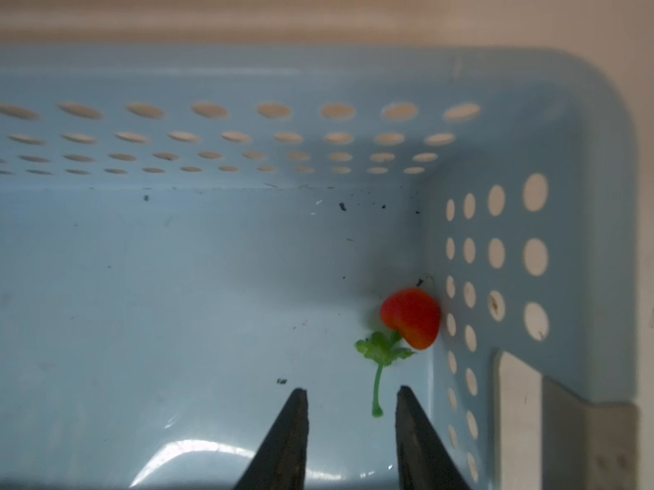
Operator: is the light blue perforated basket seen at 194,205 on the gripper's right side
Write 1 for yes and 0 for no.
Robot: 0
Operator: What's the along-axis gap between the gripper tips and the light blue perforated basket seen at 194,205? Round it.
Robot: 7 centimeters
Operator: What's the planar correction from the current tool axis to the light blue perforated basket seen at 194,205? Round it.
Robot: 7 centimeters left, 4 centimeters up
